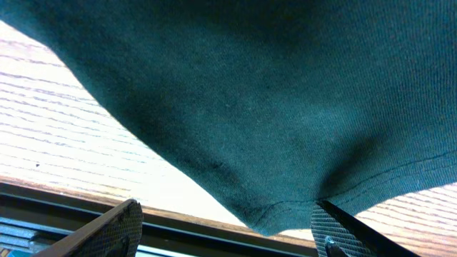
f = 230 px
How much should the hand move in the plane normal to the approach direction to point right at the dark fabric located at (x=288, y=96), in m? Right 0.02 meters, then up 0.05 meters.
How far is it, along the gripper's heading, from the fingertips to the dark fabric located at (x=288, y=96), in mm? Approx. 5 millimeters.
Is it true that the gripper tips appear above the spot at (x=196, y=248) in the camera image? Yes.
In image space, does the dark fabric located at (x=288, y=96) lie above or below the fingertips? Above.
